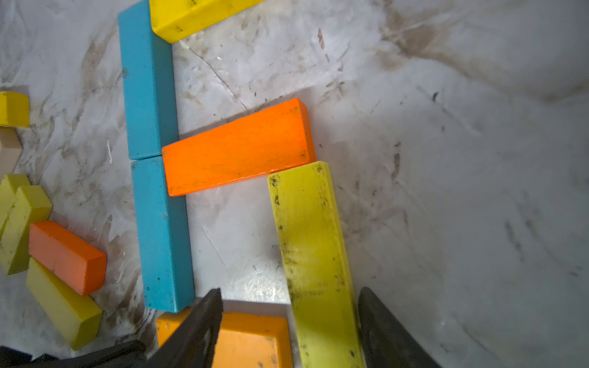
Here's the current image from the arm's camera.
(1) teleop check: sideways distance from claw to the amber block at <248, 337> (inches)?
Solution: Left by 0.9 in.
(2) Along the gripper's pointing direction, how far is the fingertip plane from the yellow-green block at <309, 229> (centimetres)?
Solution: 1.1 cm.
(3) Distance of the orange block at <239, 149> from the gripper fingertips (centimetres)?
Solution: 7.2 cm.
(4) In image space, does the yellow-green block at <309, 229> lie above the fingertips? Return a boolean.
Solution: True.
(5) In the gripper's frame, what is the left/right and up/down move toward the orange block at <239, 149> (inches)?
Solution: Left by 1.1 in, up by 2.2 in.
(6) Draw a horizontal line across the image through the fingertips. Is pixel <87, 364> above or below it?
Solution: Below.
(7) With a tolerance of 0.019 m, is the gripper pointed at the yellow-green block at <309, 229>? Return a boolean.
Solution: False
